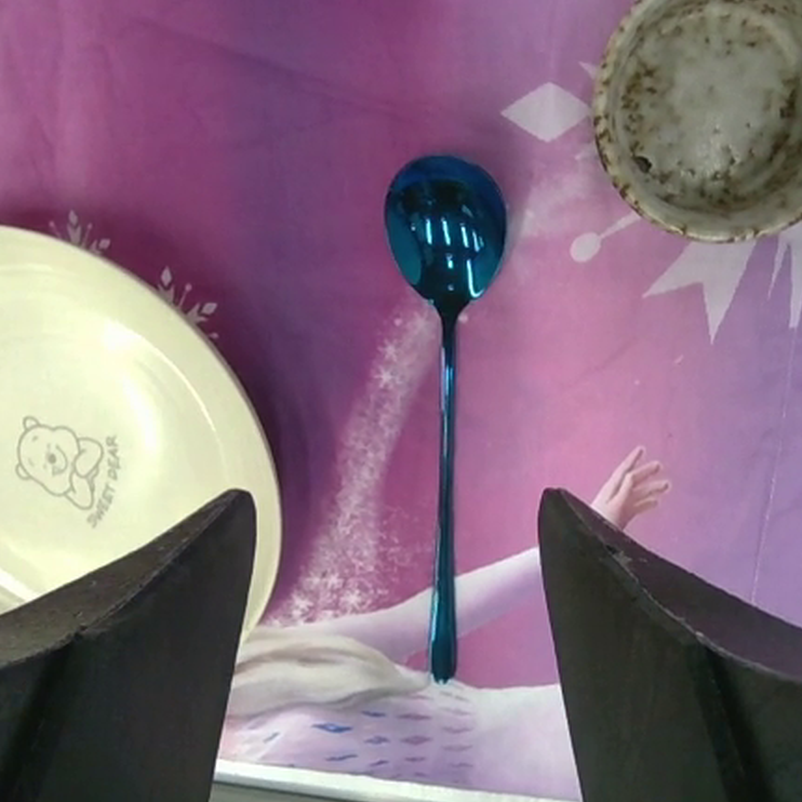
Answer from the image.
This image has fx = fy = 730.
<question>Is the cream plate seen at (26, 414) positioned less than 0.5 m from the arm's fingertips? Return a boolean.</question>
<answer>true</answer>
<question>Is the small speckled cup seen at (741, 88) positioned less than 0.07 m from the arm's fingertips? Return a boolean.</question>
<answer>false</answer>
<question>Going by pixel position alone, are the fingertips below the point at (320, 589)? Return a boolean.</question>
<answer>false</answer>
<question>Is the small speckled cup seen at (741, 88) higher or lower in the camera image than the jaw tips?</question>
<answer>higher</answer>
